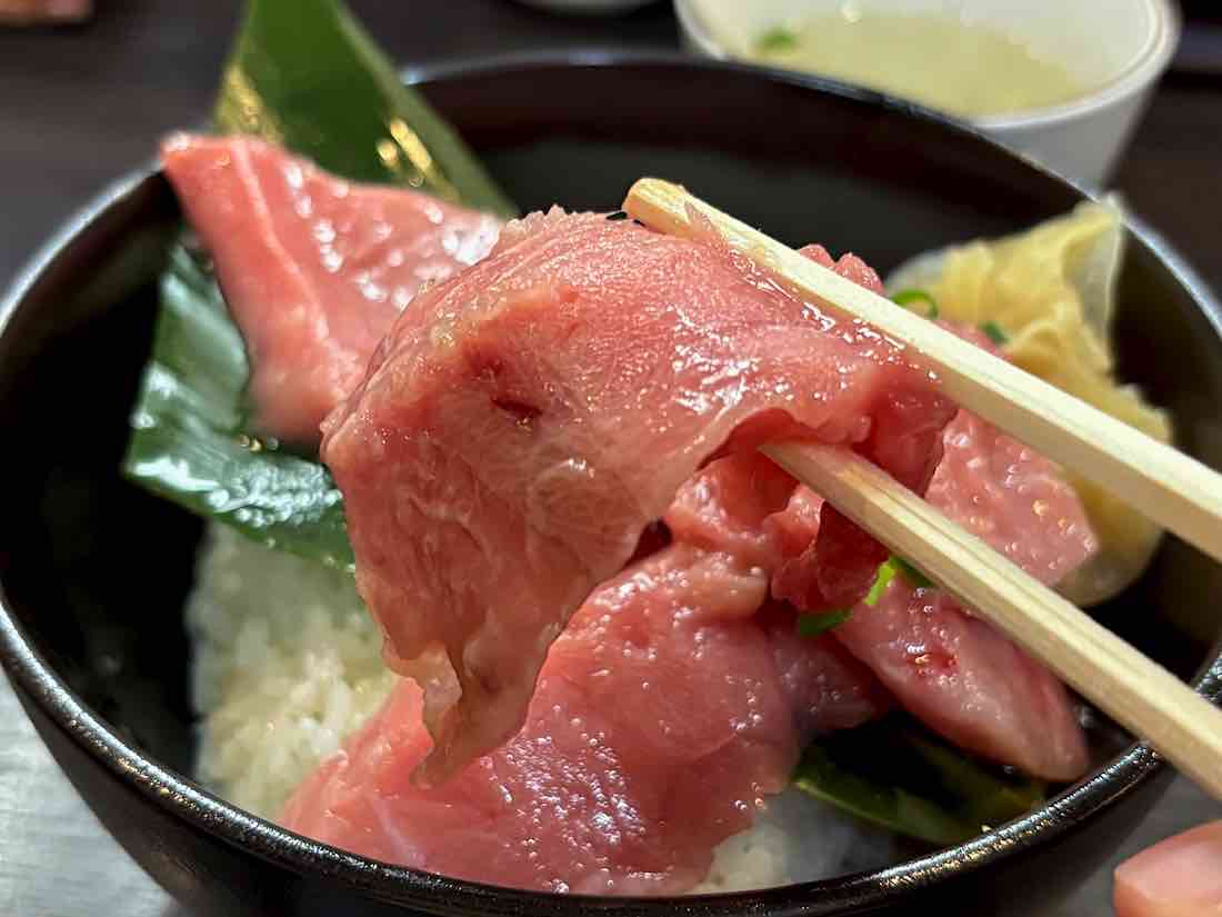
What's the straight distance from the pink food item near [572, 440] over to the green bamboo leaf near [217, 437] in millimetres? Tell me briefly. Approximately 85 mm.
Distance of the yellow pickled vegetable near [1058, 350] from camera < 100 mm? no
Ranking the white rice near [339, 683] and the pink food item near [572, 440] by distance from the camera, which comes out farther? Tell me briefly. Looks like the white rice.
From this vantage point, how far off is the green bamboo leaf near [217, 437] in millimetres? Tell me briefly. About 248 mm from the camera.
